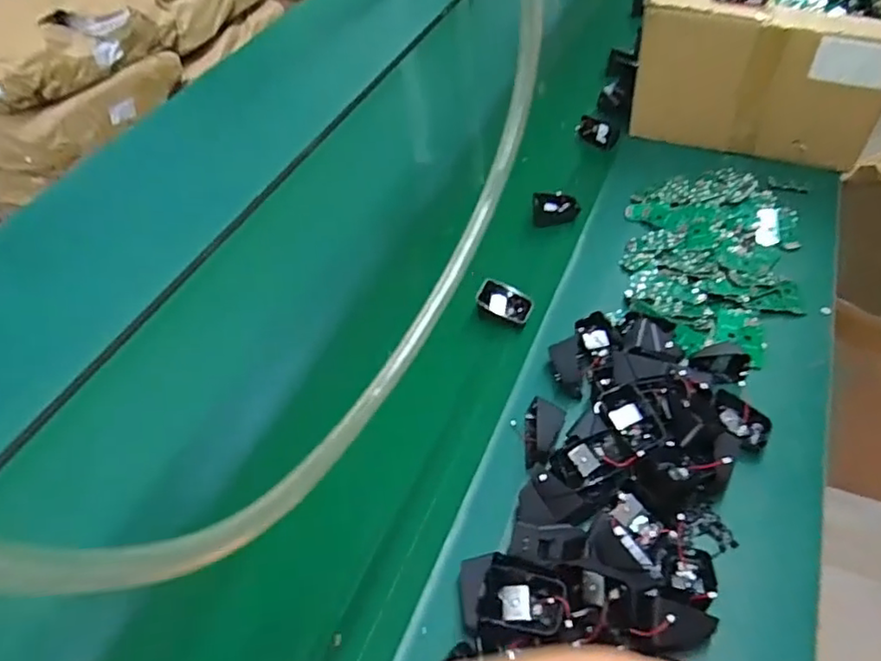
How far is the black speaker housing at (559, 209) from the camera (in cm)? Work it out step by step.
Opposite edges: (532, 209), (580, 209)
True size ≈ 7.2 cm
Size in pixels = 580 - 532 = 48 px
Focal length ≈ 630 px
Distance from the camera = focal length × true size / size in pixels = 630 × 7.2 / 48 = 94.5 cm
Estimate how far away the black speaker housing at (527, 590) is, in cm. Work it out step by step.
Opposite edges: (477, 604), (567, 604)
True size ≈ 7.4 cm
Size in pixels = 567 - 477 = 90 px
Distance from the camera = focal length × true size / size in pixels = 630 × 7.4 / 90 = 51.8 cm
